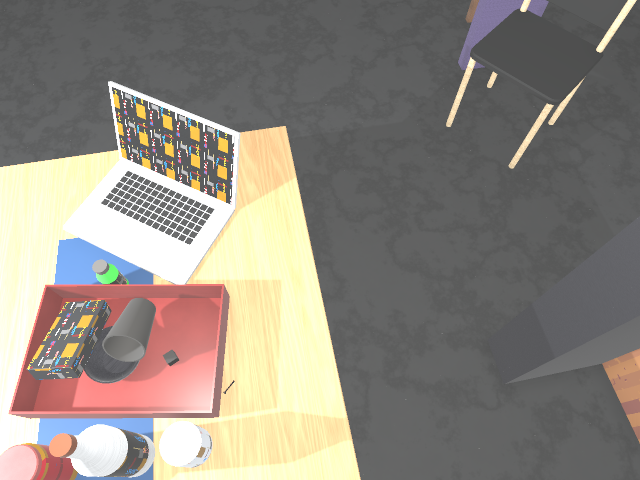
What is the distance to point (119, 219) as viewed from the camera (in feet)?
3.719

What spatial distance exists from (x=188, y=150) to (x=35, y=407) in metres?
0.633

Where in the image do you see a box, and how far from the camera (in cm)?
[70,340], 91.1 cm

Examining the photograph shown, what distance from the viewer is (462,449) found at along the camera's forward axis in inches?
66.33

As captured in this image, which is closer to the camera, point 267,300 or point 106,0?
point 267,300

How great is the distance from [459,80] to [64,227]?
7.076 feet

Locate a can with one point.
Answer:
(185, 445)

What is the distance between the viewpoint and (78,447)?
0.656m

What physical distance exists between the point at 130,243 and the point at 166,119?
305 millimetres

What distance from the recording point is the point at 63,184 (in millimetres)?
1193

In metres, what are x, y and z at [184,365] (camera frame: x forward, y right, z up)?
(0.980, -0.287, -0.266)

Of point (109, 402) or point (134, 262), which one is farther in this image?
point (134, 262)

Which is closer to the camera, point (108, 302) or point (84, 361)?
point (84, 361)

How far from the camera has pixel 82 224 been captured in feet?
3.694

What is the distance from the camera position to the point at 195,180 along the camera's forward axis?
1.147 m

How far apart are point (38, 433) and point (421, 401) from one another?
4.222 ft

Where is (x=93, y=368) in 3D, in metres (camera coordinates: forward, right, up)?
(0.956, -0.469, -0.266)

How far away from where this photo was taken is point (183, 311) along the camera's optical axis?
103.5cm

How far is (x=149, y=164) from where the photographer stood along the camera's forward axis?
1182 mm
